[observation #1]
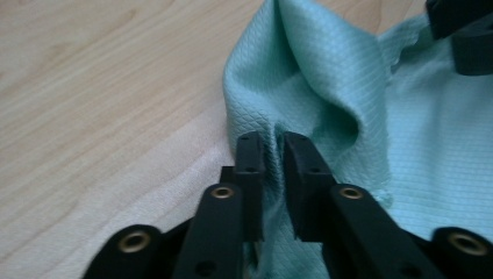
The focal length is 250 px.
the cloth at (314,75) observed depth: 10.6 centimeters
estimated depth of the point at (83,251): 9.8 centimeters
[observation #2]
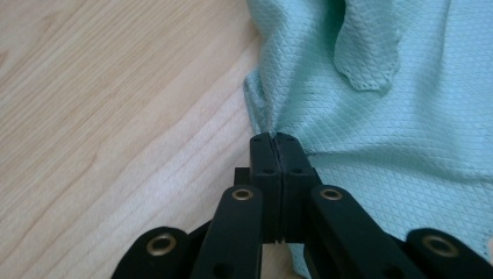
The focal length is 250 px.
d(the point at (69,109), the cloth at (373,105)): 14.8 centimeters
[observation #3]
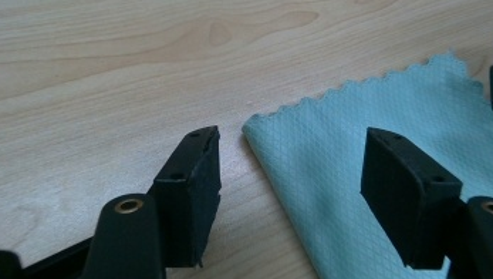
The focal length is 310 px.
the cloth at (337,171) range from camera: 12.4 centimeters
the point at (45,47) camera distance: 13.8 centimeters
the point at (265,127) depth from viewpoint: 12.9 centimeters
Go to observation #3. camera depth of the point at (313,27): 16.5 centimeters
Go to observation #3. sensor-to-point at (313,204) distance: 12.0 centimeters
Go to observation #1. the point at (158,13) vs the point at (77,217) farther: the point at (158,13)
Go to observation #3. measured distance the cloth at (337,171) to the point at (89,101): 10.6 centimeters
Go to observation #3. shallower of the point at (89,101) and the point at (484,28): the point at (89,101)
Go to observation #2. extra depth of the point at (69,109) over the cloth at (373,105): 3.6 centimeters
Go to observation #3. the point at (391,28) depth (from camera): 17.2 centimeters
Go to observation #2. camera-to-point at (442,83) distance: 10.0 centimeters
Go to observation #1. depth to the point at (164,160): 11.8 centimeters
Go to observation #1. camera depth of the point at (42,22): 15.9 centimeters
